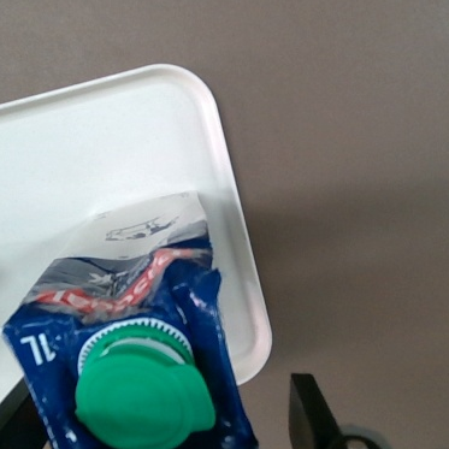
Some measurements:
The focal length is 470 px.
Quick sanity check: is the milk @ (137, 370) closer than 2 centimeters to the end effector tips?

no

